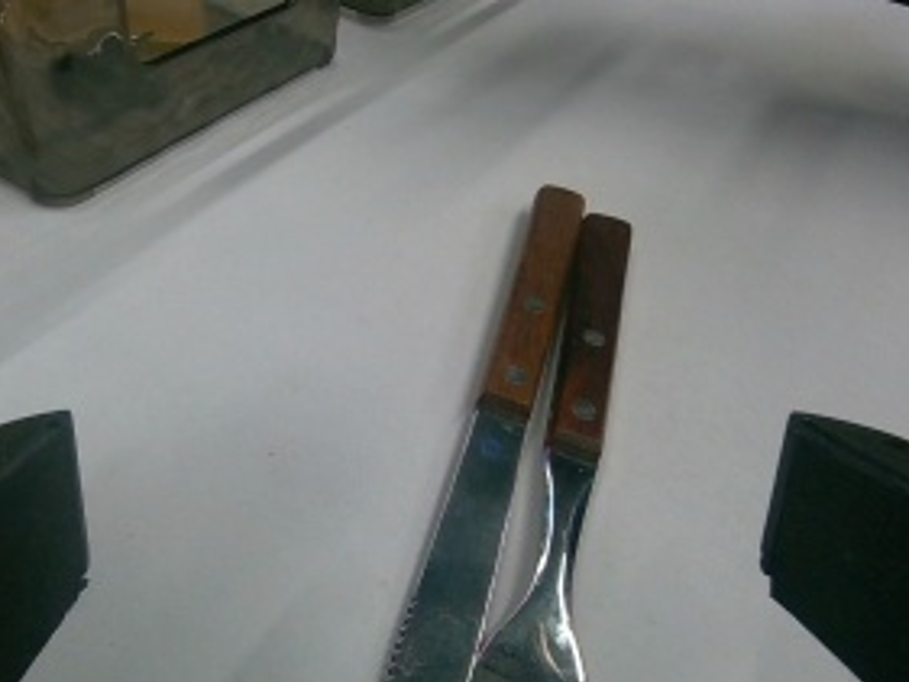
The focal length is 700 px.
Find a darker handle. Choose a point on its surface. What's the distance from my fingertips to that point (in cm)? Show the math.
Where the fingertips would meet: at (419, 434), depth ~ 11.4 cm
Darker handle: at (558, 214), depth ~ 22.0 cm
Ahead = object depth - fingertip depth = 22.0 - 11.4 = 10.6 cm
Right of the fingertips ~ 5.2 cm
Down from the fingertips ~ -6.2 cm
Total distance = sqrt(ahead**2 + right**2 + down**2) = sqrt(10.6**2 + 5.2**2 + (-6.2)**2) = 13.3 cm
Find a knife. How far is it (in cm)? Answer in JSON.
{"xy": [448, 606], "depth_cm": 14.0}
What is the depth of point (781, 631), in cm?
15.0
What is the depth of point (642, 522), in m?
0.164
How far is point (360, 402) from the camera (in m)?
0.177
